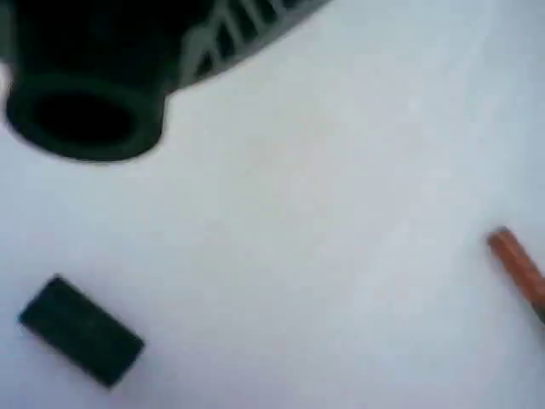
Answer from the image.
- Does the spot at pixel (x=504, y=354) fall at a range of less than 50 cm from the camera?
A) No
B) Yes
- B
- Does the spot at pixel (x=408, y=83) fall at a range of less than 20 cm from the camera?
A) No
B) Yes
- A
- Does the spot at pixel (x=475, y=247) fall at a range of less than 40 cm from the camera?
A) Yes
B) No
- A
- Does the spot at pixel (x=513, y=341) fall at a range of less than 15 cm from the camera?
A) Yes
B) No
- B
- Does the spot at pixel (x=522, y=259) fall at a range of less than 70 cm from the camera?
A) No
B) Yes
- B
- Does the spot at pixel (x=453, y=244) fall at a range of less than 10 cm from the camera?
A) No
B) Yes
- A
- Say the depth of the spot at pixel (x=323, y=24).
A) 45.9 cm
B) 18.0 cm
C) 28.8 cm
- C
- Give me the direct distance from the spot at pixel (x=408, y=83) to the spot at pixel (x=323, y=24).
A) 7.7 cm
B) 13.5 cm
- A
